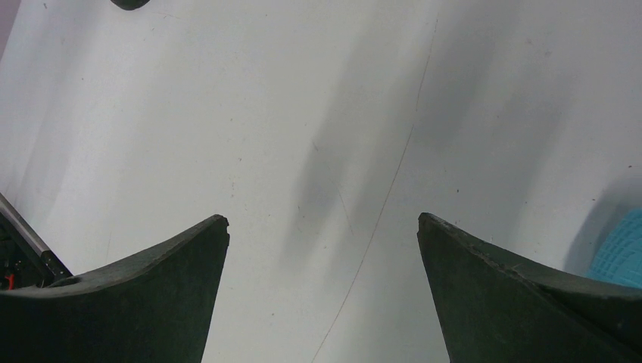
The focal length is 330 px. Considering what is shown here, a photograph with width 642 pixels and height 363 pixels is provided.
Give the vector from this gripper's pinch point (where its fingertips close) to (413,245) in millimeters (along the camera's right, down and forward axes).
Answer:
(58, 23, 57)

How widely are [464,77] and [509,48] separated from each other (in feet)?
0.10

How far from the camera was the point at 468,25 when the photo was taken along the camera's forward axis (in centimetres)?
20.7

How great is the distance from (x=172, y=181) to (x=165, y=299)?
24.6 centimetres

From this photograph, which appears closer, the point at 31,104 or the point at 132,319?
the point at 132,319

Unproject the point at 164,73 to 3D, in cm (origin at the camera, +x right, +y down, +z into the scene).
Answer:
(-16.5, -11.4, 33.6)

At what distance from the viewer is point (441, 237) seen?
0.12m

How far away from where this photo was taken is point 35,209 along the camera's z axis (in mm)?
423

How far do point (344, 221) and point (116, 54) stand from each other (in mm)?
348

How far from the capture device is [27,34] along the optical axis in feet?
1.60

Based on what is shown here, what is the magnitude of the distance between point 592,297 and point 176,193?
0.32m

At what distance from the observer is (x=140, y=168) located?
0.34 metres

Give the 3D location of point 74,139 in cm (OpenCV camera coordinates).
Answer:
(-30.9, -5.4, 40.0)

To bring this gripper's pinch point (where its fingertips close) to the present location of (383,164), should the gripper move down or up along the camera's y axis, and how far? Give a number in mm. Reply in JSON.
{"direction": "up", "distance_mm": 30}

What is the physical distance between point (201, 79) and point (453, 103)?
9.06 inches

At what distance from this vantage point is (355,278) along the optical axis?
0.22m

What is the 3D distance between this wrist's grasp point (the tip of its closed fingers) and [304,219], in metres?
0.10

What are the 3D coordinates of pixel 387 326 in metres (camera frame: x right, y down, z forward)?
(0.041, 0.092, 0.208)

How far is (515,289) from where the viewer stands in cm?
7.5

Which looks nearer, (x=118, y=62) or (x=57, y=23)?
(x=118, y=62)

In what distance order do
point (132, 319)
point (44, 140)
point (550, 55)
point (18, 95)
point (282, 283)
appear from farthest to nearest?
1. point (18, 95)
2. point (44, 140)
3. point (282, 283)
4. point (550, 55)
5. point (132, 319)

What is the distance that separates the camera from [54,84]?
437 mm

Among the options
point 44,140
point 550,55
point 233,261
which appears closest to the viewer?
point 550,55

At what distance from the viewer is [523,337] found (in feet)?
0.23

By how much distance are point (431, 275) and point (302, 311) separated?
13.1cm

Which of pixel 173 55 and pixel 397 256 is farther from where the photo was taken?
pixel 173 55

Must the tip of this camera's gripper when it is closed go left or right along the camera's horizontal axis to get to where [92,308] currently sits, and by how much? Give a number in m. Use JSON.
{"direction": "left", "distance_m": 0.044}
